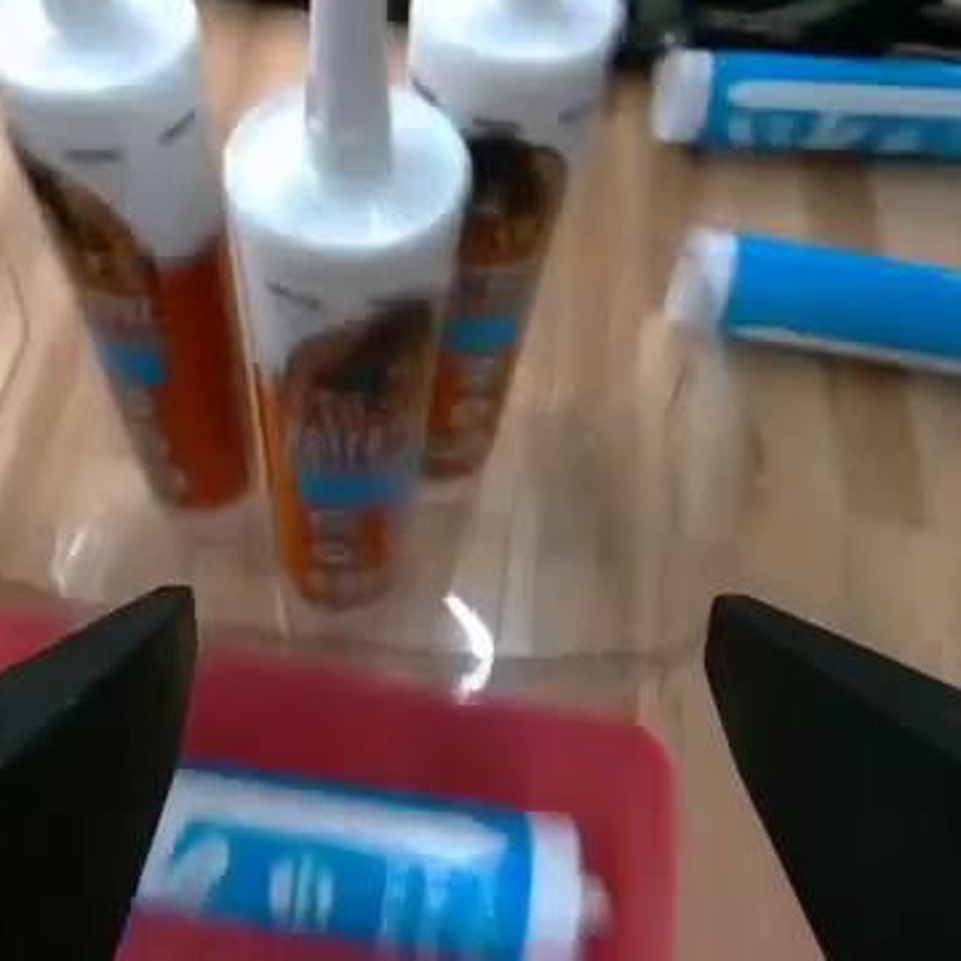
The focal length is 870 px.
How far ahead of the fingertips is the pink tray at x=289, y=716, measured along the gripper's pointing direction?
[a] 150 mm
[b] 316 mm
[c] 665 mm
a
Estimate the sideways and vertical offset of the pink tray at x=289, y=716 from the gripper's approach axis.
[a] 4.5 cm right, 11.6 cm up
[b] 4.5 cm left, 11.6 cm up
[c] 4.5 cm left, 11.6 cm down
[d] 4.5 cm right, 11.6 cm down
c
